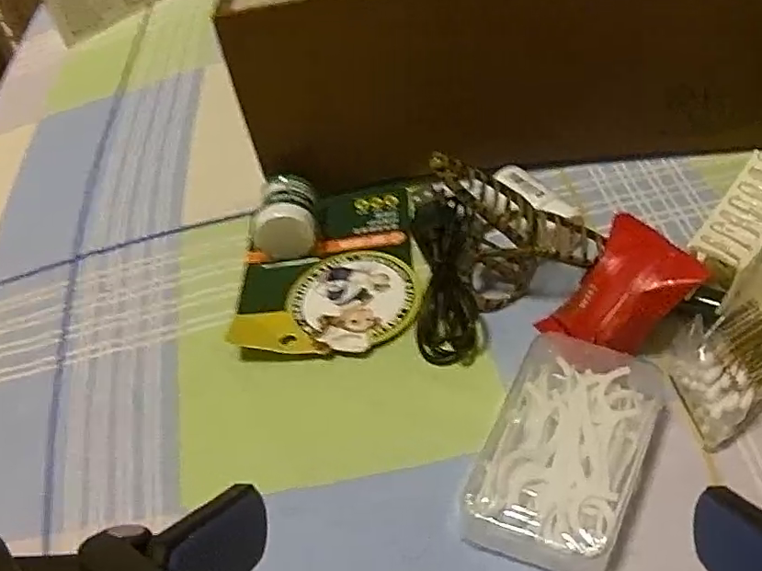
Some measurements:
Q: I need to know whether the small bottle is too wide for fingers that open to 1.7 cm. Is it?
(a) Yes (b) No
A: a
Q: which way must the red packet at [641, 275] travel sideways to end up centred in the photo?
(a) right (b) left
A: b
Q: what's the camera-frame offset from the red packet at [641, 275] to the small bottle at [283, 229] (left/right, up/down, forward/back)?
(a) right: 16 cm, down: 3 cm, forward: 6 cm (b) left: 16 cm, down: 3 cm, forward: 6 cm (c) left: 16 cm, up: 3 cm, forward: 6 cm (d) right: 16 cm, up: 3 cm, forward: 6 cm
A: c
